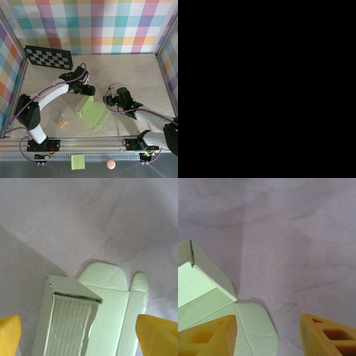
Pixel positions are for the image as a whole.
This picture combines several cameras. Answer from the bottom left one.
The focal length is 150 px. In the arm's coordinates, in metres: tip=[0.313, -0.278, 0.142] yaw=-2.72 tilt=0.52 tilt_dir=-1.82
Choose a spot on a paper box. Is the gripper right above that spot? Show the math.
Paper box: at (108, 300)
Spot straight below the gripper: (69, 312)
Gap right in the image ≈ 0.096 m
Gap up in the image ≈ -0.027 m, after correcting for the viewing angle (in raw pixels, the point is above the landing spot)
Image right, in the arm's axes = (cos(yaw), sin(yaw)) = (cos(-2.72), sin(-2.72)) = (-0.912, -0.409)
Image up, in the arm's axes = (-sin(yaw), cos(yaw)) = (0.409, -0.912)
Move = gap right × image right + gap up × image up = 0.096 × (-0.912, -0.409) + (-0.027) × (0.409, -0.912) = (-0.099, -0.015) m
Goal = tip + move = (0.313, -0.278) + (-0.099, -0.015) = (0.214, -0.293) m
Distance to move = √((-0.099)² + (-0.015)²) = 0.100 m
Lined up (within 0.02 m)? 0.100 ≥ 0.02, so no
